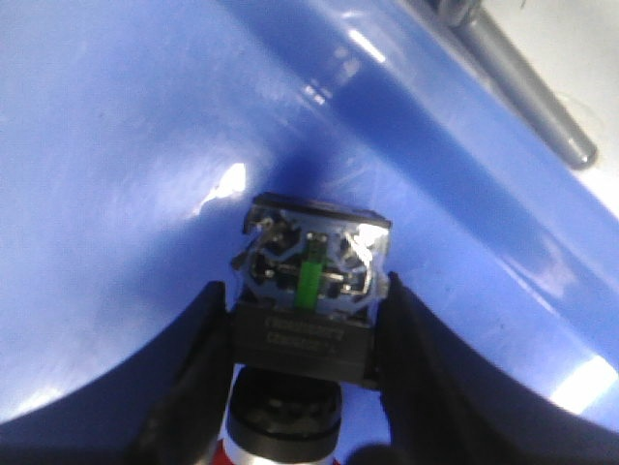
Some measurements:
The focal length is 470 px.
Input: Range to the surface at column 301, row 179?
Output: Approximately 14.0 cm.
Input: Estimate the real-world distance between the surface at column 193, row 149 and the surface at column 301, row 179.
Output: 3.2 cm or so.
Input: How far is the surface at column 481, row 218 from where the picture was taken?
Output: Its depth is about 13.3 cm.
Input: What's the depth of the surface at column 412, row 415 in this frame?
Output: I'd estimate 9.1 cm.
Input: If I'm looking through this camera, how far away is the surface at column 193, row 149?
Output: 13.8 cm or so.
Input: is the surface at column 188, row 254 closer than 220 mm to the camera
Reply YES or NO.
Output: YES
